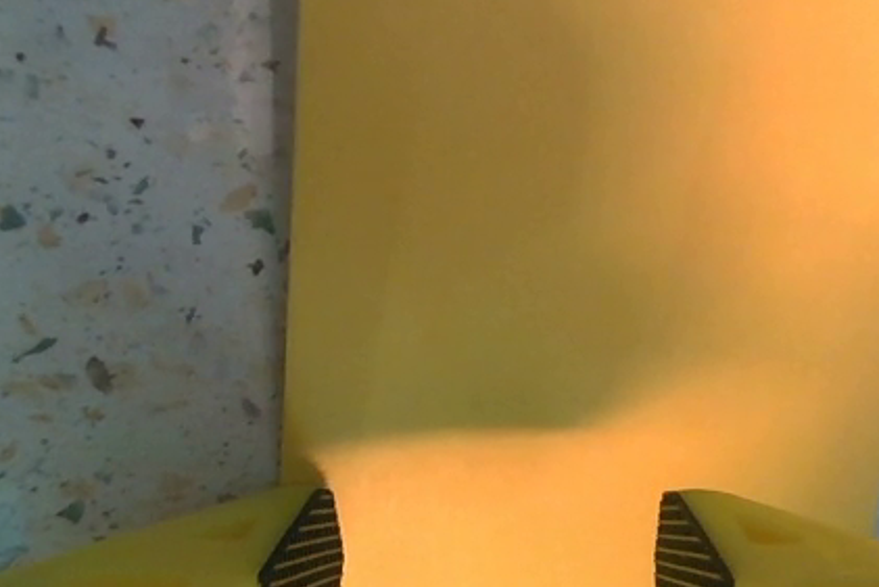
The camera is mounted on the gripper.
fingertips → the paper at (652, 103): 5.3 cm
